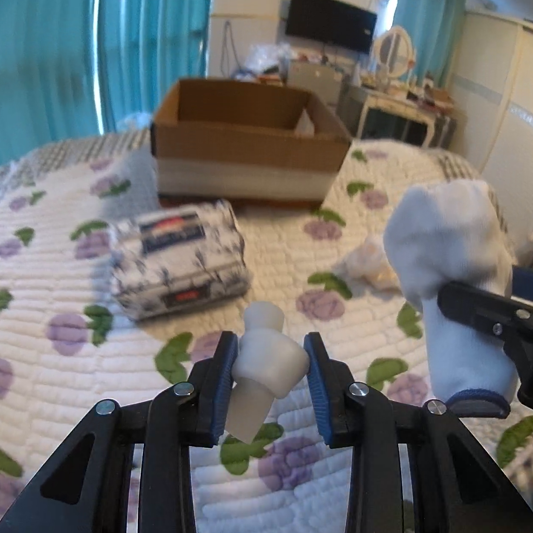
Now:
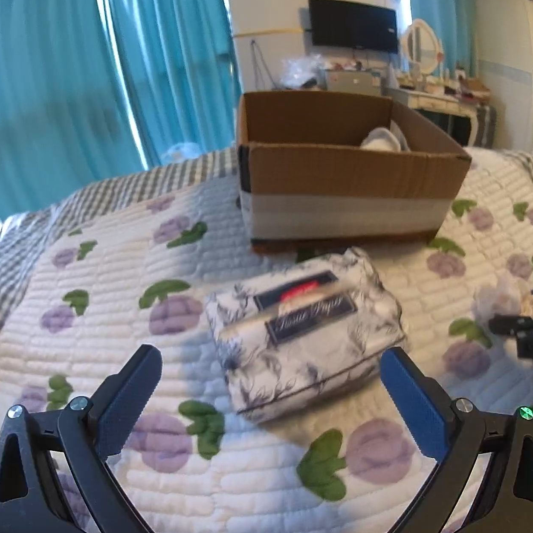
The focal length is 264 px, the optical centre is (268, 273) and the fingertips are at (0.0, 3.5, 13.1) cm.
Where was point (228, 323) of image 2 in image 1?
[120, 240]
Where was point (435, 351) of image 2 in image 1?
[290, 293]
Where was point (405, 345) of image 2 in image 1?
[243, 270]
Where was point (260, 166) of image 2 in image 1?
[163, 139]
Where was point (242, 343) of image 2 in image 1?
[125, 252]
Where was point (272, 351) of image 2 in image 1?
[142, 258]
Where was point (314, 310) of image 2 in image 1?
[176, 235]
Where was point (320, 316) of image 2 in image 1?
[178, 239]
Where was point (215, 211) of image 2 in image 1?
[140, 172]
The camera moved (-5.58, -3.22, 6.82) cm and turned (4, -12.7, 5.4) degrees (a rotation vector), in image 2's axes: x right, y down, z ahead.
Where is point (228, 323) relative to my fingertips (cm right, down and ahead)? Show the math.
In image 1: (120, 240)
Lens distortion: too large to triangulate
Depth by eye ≈ 14.4 cm
Right of the camera = (x - centre x) * depth / focal length = (228 - 268) * 14.4 / 264 = -2.2 cm
Down from the camera = (y - centre y) * depth / focal length = (323 - 273) * 14.4 / 264 = 2.7 cm
From the fingertips = (right, down, depth) - fingertips = (-2.2, 2.7, 14.4) - (0.0, 3.5, 13.1) = (-2.2, -0.8, 1.3) cm
Between the fingers? no
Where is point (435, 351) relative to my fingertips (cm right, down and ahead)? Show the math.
In image 1: (290, 293)
Lens distortion: too large to triangulate
Depth by eye ≈ 17.5 cm
Right of the camera ≈ 13.5 cm
Down from the camera ≈ 6.3 cm
From the fingertips = (right, down, depth) - fingertips = (13.5, 6.3, 17.5) - (0.0, 3.5, 13.1) = (13.5, 2.8, 4.4) cm
Between the fingers? no
